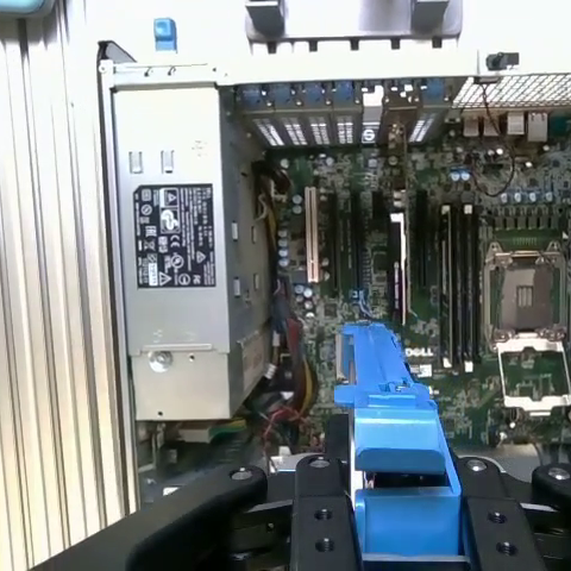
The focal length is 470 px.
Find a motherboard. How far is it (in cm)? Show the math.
Position in the image: (475, 240)
Edge pixels: (443, 132), (457, 445)
Size in pixels = sqrt((457 - 443)^2 + (445 - 132)^2) = 313 px
True size: about 29.5 cm
Distance = focal length * true size / size in pixels = 470 * 29.5 / 313 = 44.3 cm
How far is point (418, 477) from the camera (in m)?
0.107
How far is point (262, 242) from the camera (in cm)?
41.6
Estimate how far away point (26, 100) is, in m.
0.466
